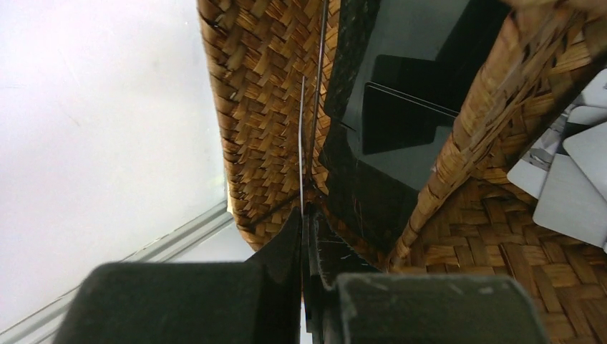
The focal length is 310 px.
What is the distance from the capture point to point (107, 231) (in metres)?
0.370

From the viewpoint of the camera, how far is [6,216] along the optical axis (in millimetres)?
270

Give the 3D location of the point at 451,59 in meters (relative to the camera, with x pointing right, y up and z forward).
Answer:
(0.062, 0.049, 0.134)

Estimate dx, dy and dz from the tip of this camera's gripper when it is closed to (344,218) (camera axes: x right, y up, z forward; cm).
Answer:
(2.8, -1.7, 9.5)

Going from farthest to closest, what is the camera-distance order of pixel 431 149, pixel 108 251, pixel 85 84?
pixel 108 251 → pixel 85 84 → pixel 431 149

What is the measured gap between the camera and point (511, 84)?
2.65 inches

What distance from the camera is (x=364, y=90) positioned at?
17.5 centimetres

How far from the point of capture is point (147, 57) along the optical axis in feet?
0.865

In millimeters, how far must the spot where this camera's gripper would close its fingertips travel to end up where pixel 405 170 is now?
67

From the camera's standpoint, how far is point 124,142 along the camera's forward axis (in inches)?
11.92

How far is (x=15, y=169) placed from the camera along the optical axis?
0.249 m

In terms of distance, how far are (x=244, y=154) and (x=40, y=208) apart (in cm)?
23.9

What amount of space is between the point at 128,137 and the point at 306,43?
0.221 meters

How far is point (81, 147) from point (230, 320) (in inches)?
12.08

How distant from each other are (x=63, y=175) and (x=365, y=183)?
0.893ft

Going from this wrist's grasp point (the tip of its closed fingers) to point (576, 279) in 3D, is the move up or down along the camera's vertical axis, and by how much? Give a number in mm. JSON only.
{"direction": "down", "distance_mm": 21}

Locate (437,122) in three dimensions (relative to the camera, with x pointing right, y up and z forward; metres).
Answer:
(0.064, 0.025, 0.152)

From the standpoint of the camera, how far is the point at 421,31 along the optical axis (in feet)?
0.454

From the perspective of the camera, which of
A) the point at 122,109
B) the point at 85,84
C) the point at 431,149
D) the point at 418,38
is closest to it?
the point at 418,38

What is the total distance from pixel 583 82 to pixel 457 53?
0.046 meters

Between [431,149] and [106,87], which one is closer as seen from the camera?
[431,149]

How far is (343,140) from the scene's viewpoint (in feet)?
0.679

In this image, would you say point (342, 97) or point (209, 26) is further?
point (342, 97)

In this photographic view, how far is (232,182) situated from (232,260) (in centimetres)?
11.1

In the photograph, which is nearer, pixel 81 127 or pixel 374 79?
pixel 374 79

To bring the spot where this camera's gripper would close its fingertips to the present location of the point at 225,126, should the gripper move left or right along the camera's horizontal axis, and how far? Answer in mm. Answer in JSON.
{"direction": "left", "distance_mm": 44}

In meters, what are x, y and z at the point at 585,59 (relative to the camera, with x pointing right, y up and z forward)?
(0.091, 0.037, 0.101)
